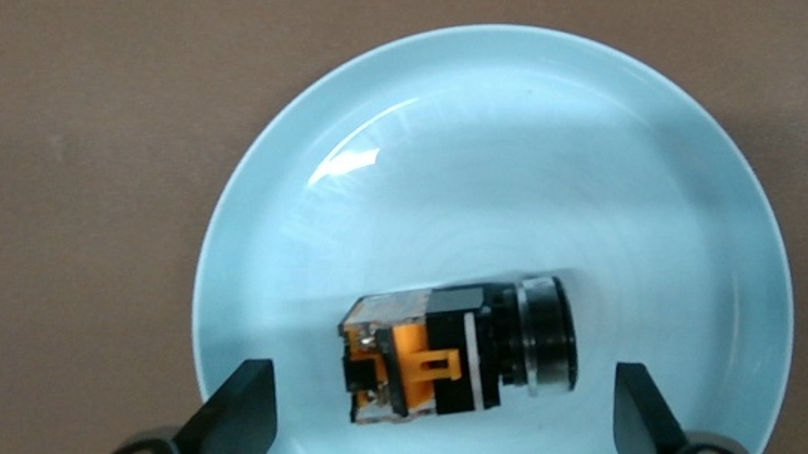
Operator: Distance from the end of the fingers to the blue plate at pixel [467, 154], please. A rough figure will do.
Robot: Around 7 cm to the blue plate at pixel [467, 154].
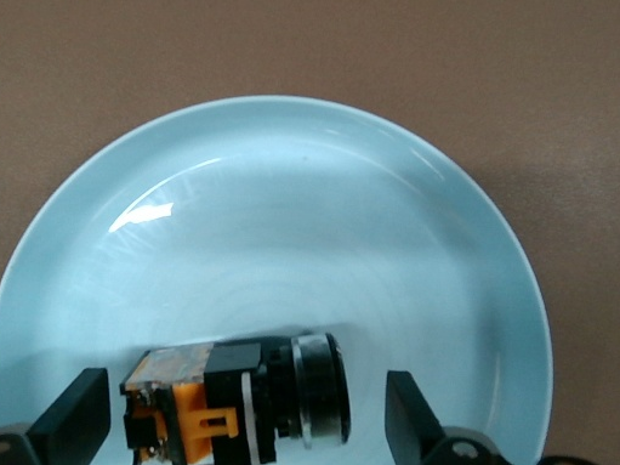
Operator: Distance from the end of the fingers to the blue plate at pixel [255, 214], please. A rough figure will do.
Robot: Around 6 cm to the blue plate at pixel [255, 214].
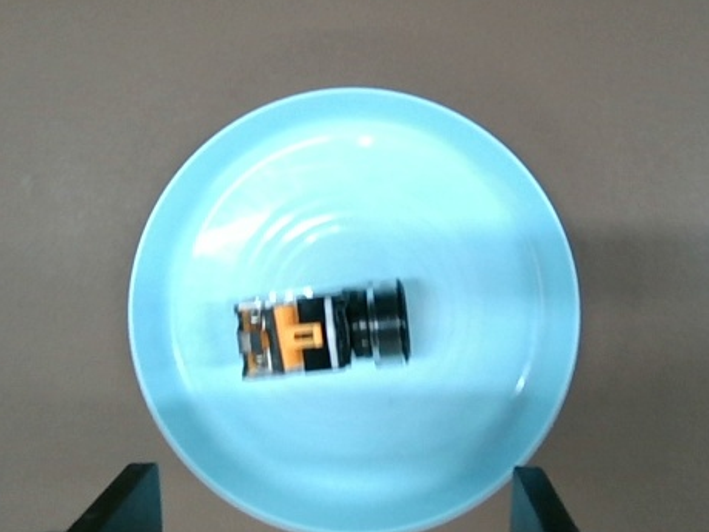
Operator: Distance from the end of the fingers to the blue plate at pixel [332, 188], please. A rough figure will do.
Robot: Around 13 cm to the blue plate at pixel [332, 188].
